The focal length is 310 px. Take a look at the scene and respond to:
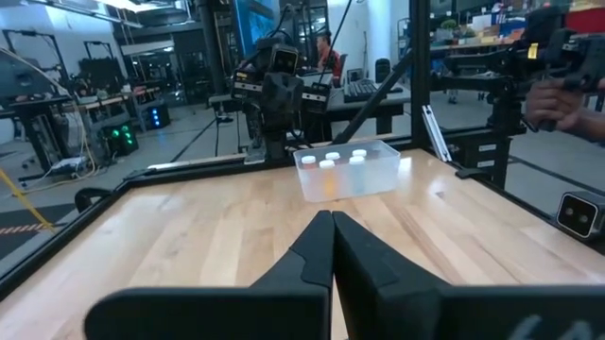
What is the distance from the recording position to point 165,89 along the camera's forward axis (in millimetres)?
4807

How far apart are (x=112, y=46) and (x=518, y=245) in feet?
18.17

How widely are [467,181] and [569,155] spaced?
3.06m

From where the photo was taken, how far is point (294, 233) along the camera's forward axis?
17.95 inches

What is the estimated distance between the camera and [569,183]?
227.1 cm

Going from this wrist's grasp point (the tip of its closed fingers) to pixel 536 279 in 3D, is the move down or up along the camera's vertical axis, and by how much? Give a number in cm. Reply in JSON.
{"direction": "down", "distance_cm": 9.2}

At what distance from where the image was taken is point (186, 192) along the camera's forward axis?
2.190ft

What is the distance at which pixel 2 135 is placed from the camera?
386.3 cm

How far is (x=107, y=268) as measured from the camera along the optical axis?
16.65 inches

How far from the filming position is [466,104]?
191.28 inches

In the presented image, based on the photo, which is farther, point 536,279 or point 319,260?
point 536,279

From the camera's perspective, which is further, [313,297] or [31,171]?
[31,171]

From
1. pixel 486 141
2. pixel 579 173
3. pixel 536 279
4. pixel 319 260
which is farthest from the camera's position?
pixel 579 173

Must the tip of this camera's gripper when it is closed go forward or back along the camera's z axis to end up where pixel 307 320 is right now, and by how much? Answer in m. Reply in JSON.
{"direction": "back", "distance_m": 0.073}

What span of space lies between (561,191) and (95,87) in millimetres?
5165

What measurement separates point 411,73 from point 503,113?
0.26 meters

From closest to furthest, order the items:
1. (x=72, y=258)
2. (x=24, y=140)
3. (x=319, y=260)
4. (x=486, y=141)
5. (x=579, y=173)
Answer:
(x=319, y=260) → (x=72, y=258) → (x=486, y=141) → (x=579, y=173) → (x=24, y=140)

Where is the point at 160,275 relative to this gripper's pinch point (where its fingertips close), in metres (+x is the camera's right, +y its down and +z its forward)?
(-0.199, 0.115, 0.288)

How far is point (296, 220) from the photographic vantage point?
493mm

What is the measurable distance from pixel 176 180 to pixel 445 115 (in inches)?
170.49

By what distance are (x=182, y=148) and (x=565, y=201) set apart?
422.1cm

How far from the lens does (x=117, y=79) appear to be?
435.6 cm

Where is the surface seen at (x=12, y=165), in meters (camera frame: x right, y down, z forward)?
(-3.557, -0.088, 3.689)

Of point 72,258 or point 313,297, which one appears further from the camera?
point 72,258

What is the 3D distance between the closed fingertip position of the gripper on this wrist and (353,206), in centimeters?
41.5

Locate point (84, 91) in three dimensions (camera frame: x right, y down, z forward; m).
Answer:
(-2.839, -1.055, 3.903)

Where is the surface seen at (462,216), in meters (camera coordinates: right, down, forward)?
(0.231, 0.064, 0.445)
